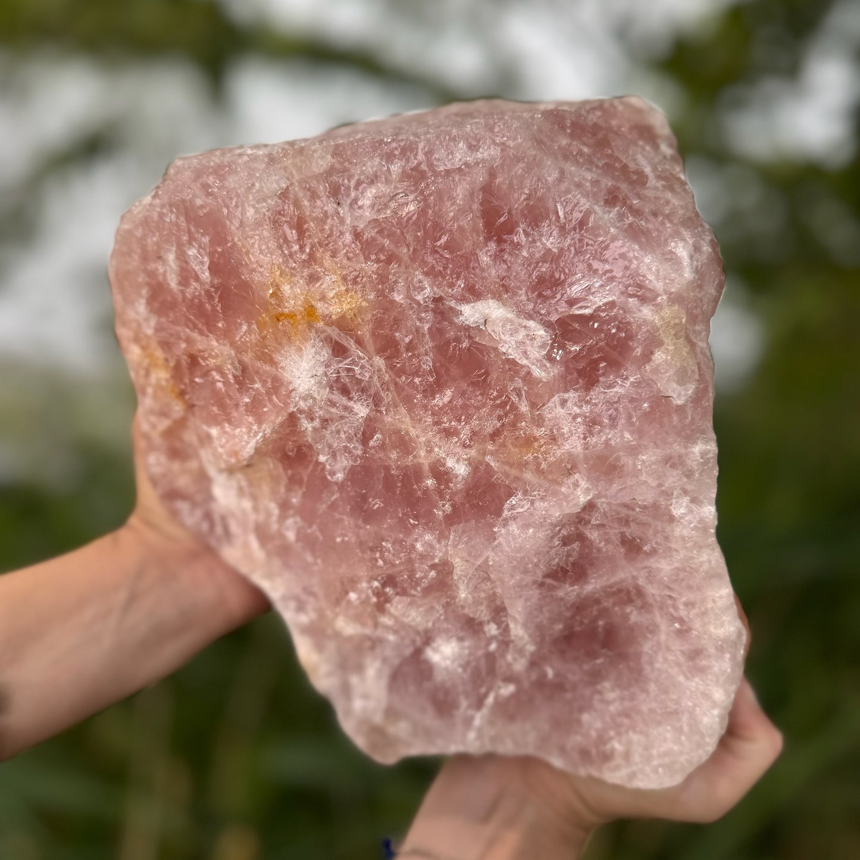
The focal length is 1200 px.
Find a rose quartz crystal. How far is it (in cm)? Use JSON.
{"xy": [457, 423], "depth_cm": 41.7}
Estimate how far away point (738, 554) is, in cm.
61.0
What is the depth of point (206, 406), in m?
0.43
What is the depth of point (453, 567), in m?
0.42
